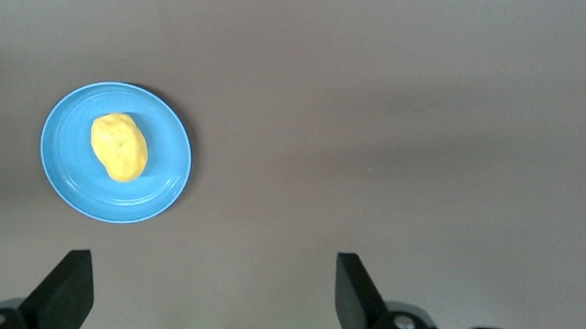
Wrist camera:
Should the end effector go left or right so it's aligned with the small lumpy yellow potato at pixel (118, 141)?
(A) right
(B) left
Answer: (B) left
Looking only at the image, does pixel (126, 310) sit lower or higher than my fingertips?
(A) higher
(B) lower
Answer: (B) lower
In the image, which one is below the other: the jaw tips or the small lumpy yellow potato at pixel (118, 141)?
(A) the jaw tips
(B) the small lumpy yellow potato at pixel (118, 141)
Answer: (A) the jaw tips
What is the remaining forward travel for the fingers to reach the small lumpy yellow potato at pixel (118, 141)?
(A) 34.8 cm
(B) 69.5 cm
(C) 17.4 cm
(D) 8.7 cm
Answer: (A) 34.8 cm
